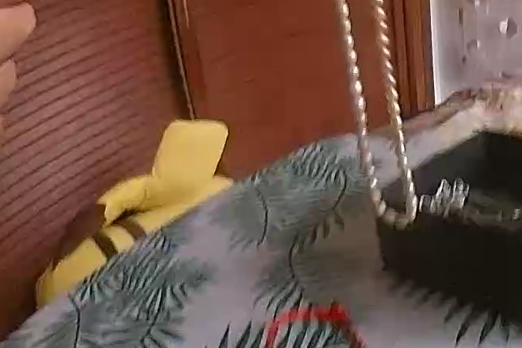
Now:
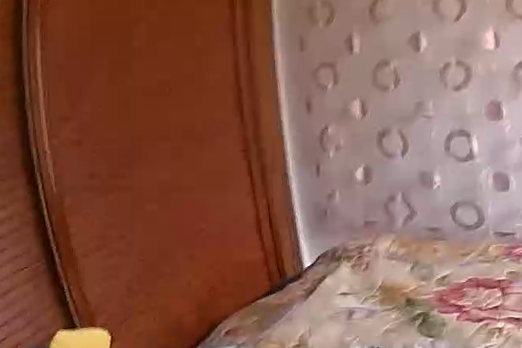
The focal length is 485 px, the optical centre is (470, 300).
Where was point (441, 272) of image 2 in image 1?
out of view
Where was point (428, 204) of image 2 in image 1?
out of view
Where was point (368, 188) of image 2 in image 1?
[511, 41]
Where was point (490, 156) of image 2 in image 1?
out of view
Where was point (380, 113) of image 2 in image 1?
out of view
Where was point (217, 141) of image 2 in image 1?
out of view
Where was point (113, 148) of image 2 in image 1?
out of view
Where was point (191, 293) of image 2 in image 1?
[317, 111]
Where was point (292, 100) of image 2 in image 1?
out of view
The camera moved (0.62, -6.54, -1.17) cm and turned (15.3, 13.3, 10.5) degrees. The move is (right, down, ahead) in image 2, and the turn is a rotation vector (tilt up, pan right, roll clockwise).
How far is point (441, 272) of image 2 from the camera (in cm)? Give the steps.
In image 1: out of view, so can't triangulate
Depth ≈ 141.0 cm
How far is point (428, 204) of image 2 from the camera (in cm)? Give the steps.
In image 1: out of view, so can't triangulate
Depth ≈ 223.5 cm
